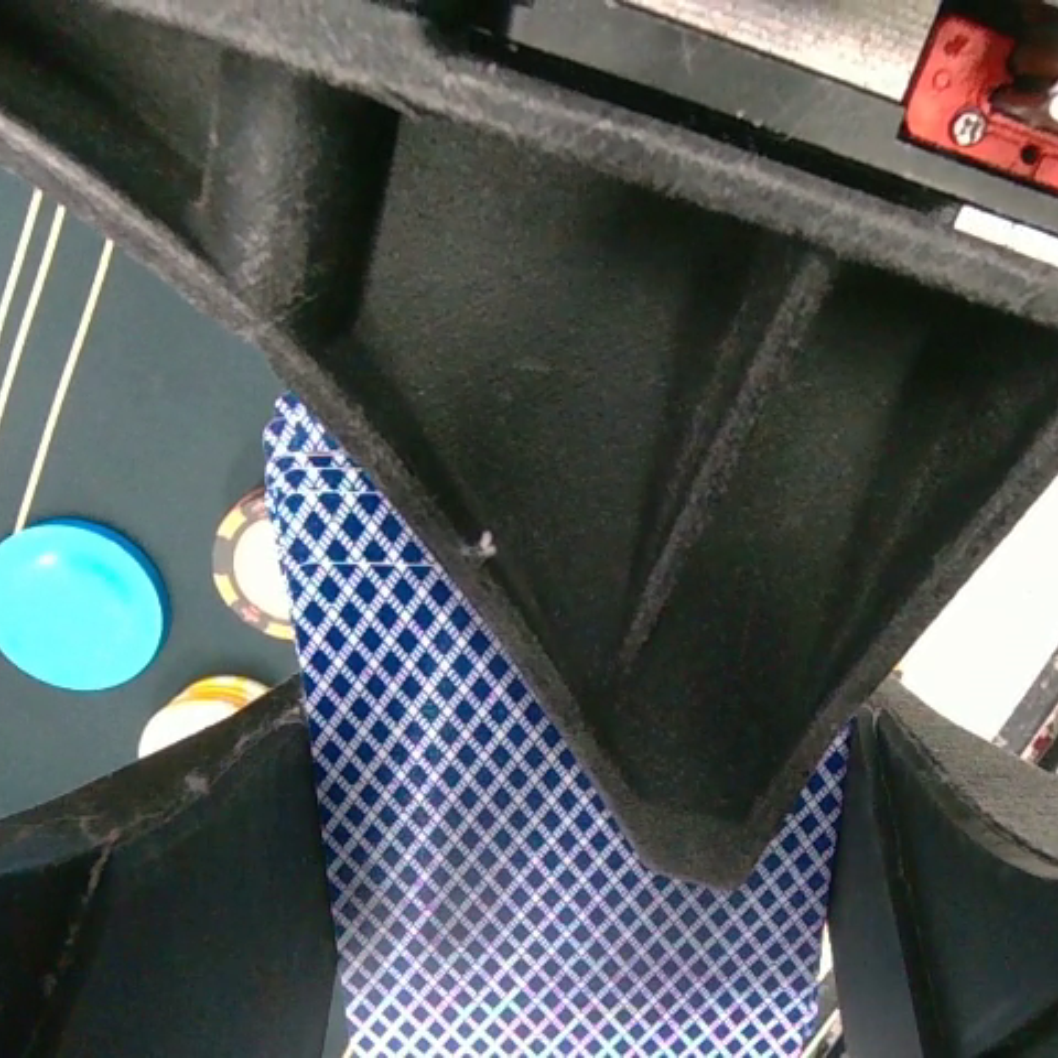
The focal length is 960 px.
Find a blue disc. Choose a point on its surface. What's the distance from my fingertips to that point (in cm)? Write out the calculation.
Where the fingertips would meet: pixel (597, 661), depth ≈ 14.9 cm
Blue disc: pixel (73, 596), depth ≈ 26.4 cm
Forward = object depth - fingertip depth = 26.4 - 14.9 = 11.5 cm
Right of the fingertips ≈ -15.2 cm
Down from the fingertips ≈ -0.3 cm
Total distance = sqrt(forward^2 + right^2 + down^2) = sqrt(11.5^2 + (-15.2)^2 + (-0.3)^2) = 19.1 cm
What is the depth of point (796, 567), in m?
0.09
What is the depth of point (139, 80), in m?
0.06
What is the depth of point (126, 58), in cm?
6.4
